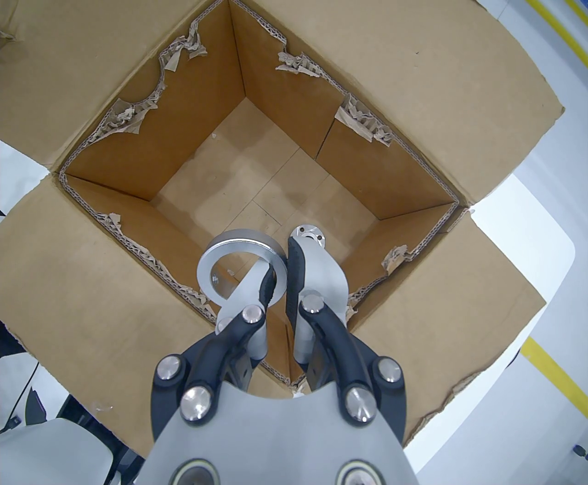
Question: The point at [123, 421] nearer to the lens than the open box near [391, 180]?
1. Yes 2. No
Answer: 1.

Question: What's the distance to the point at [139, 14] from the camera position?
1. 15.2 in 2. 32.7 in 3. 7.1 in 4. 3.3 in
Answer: 3.

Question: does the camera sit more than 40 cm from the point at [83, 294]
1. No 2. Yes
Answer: 1.

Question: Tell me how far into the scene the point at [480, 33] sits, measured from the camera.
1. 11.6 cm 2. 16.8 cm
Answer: 2.

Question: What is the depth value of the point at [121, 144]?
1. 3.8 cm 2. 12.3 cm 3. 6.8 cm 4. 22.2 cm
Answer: 4.

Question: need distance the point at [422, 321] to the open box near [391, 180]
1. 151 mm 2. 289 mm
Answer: 1.

